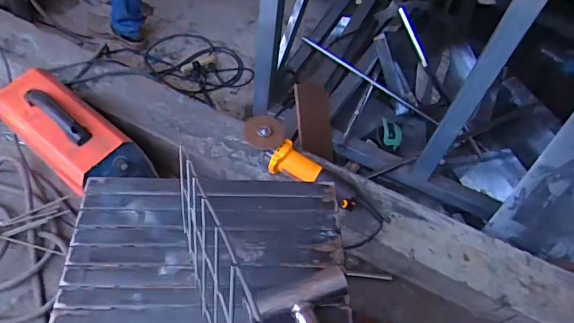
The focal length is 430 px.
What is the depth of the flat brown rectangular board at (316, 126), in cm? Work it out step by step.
Opposite edges: (310, 83), (316, 155)
Physical size ≈ 21.0 cm
Size in the image = √((316 - 310)² + (155 - 83)²) = 72 px
Depth = focal length · physical size / size in the image = 430 · 21.0 / 72 = 125.4 cm
